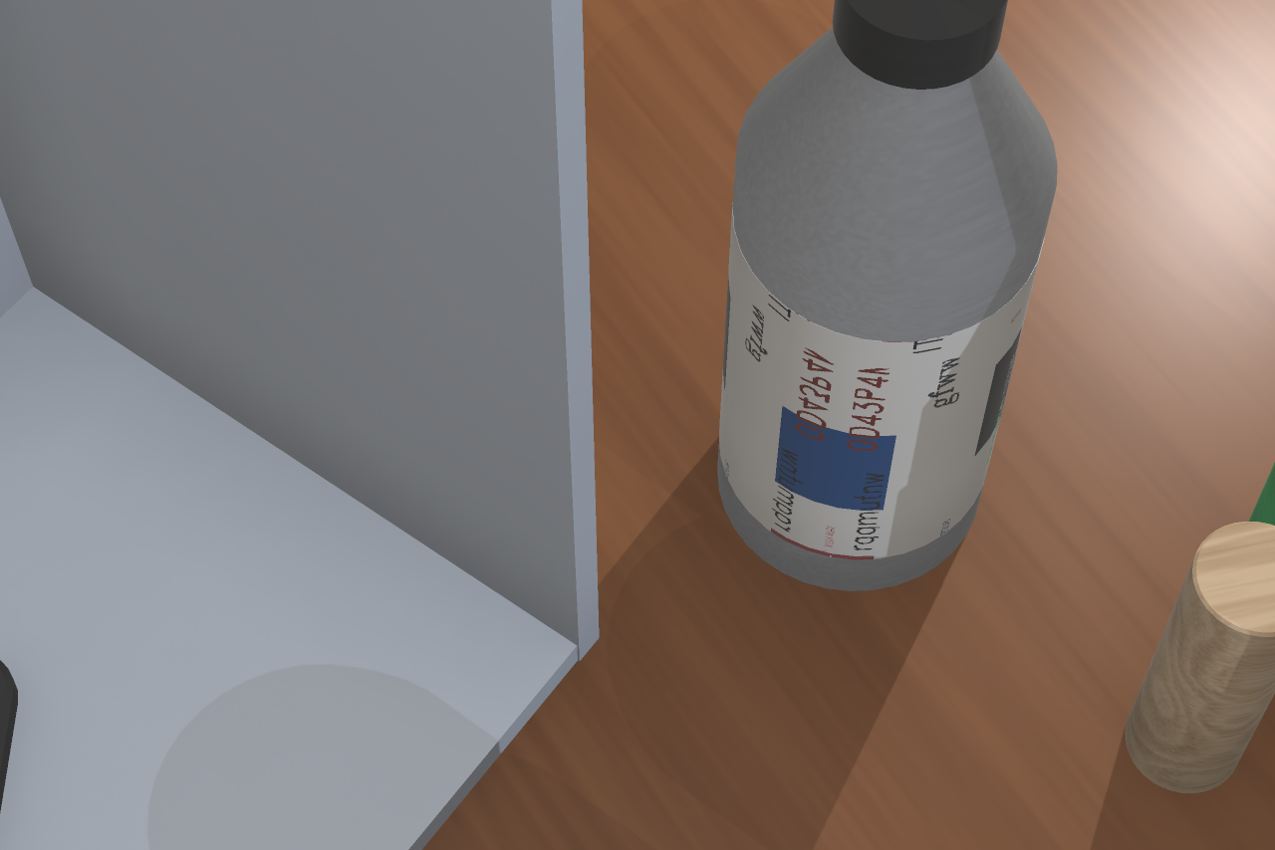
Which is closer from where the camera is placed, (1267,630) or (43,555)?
(1267,630)

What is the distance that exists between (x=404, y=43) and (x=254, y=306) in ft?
0.428

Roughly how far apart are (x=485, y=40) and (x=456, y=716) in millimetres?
195

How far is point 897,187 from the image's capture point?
0.434 m

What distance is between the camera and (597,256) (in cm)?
59.4

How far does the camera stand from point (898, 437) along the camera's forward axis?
489 mm

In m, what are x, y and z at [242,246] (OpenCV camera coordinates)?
(-0.080, -0.036, 0.485)

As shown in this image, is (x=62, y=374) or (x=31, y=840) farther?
(x=62, y=374)

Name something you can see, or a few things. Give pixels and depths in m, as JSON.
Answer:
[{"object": "bottle", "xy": [878, 290], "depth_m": 0.445}]

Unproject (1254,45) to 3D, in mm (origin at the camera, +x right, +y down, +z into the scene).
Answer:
(162, -100, 630)

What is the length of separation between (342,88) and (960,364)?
13.7cm

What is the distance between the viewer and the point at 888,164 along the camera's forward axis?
0.432 meters

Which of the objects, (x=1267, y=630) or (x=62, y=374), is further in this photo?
(x=62, y=374)

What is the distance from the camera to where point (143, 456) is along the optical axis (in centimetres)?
55.5

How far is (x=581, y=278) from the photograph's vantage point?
0.417 metres

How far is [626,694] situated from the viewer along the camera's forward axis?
20.93 inches

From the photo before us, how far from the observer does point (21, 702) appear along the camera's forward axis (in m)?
0.522

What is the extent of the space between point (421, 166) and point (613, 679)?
0.527 ft
